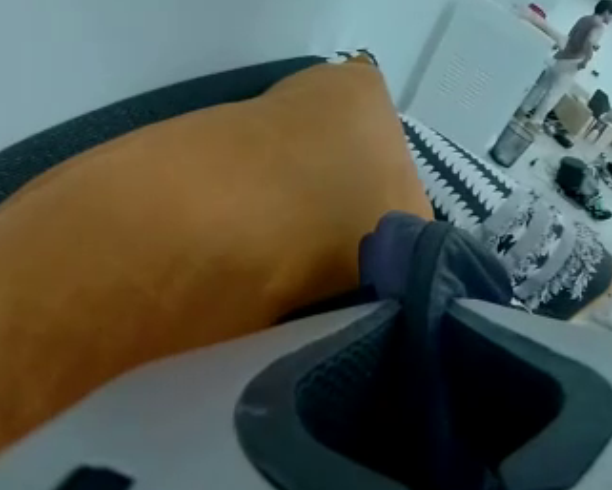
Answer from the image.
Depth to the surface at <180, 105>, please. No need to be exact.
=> Somewhere near 24 cm.
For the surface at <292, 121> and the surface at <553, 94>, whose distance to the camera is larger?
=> The surface at <553, 94> is the more distant one.
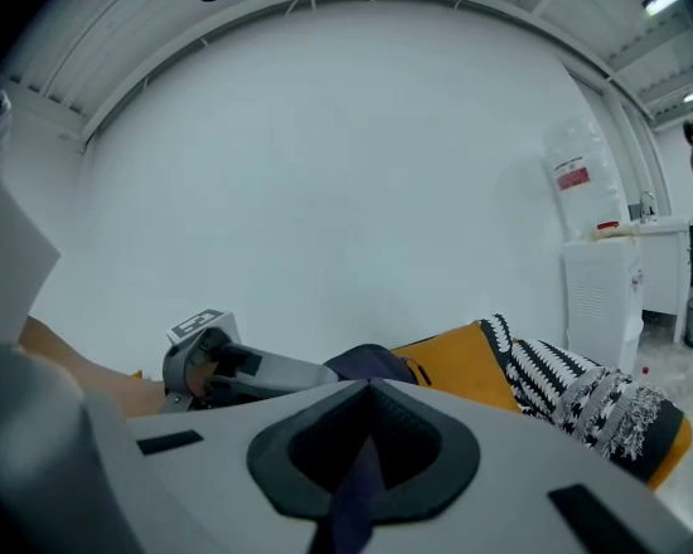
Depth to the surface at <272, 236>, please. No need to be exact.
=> Somewhere near 67 cm.
